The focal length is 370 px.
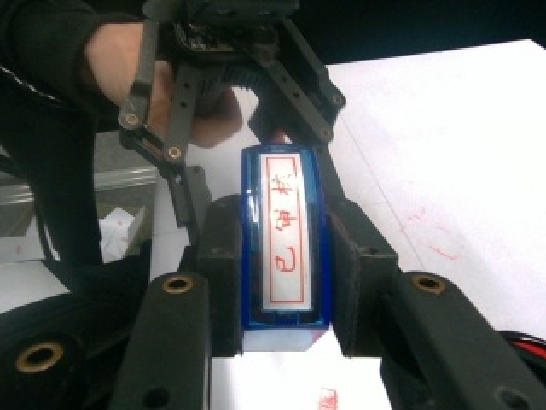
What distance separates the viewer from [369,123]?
1.306 feet

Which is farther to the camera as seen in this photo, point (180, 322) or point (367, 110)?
point (367, 110)

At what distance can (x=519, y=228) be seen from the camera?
0.300 metres

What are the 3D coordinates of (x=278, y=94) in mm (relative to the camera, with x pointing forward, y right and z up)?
(181, 3, 53)

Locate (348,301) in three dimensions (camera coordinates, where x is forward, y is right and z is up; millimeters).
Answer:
(80, 16, -20)

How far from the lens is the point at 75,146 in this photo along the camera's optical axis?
0.379 m

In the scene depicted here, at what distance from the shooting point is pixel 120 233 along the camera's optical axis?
3.530 ft

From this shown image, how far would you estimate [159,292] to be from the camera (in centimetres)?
6.6

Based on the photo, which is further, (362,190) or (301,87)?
(362,190)

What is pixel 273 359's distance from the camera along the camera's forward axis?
231 mm

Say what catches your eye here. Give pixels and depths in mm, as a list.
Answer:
- blue stamp (284, 248): 88 mm

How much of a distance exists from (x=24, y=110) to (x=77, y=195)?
5.09 inches

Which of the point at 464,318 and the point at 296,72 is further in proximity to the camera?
the point at 296,72

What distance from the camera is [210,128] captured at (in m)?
0.217

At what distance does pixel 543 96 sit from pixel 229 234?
47.4cm

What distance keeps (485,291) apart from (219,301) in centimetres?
24.5

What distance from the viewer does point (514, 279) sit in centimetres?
26.9

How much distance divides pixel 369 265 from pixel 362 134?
331 millimetres
